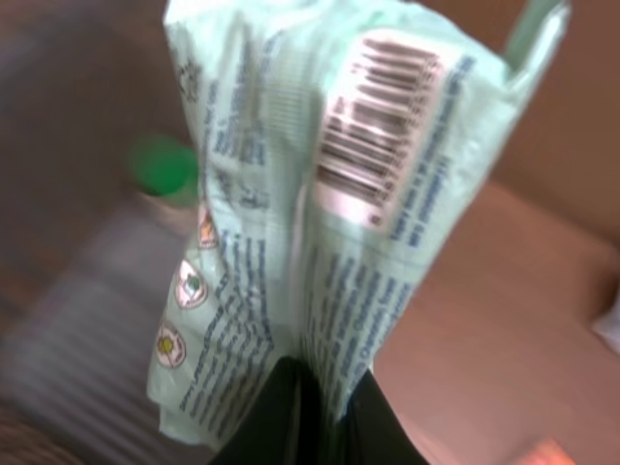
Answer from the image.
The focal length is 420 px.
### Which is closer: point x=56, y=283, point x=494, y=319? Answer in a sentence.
Checking point x=56, y=283 against point x=494, y=319, the one with less depth is point x=56, y=283.

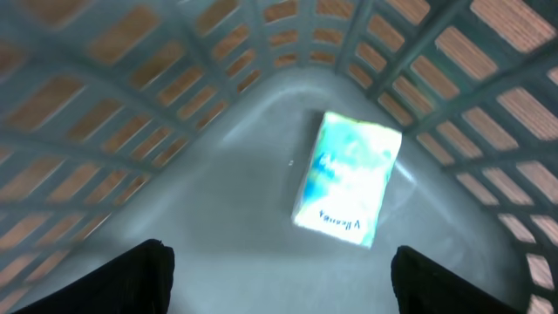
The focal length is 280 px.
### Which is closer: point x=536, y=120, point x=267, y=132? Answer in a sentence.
Checking point x=536, y=120 against point x=267, y=132, the one with less depth is point x=536, y=120.

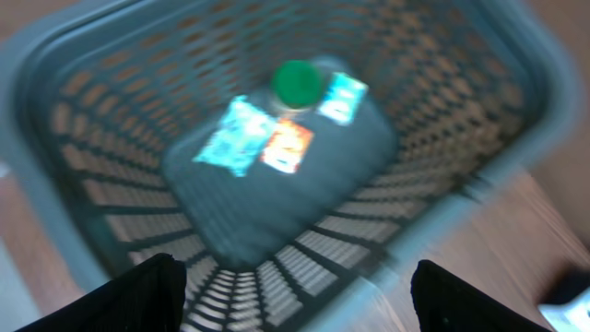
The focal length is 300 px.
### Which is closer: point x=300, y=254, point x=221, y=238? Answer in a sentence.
Checking point x=300, y=254 against point x=221, y=238, the one with less depth is point x=300, y=254.

